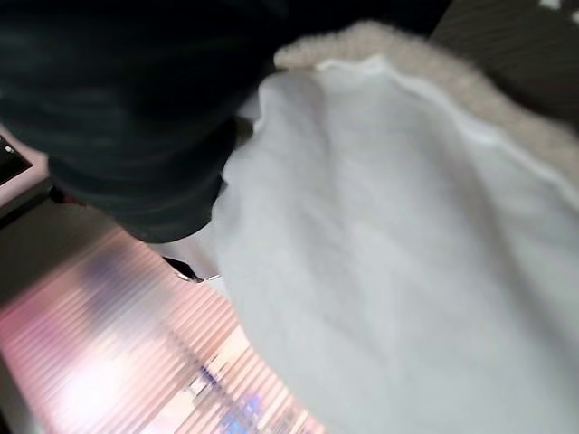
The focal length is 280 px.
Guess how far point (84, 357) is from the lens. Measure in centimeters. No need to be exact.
107 cm
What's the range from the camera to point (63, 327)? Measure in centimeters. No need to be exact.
109 cm
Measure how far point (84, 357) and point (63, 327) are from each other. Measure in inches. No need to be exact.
6 in
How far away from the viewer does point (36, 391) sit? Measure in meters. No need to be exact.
1.01 m
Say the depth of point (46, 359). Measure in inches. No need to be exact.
41 in
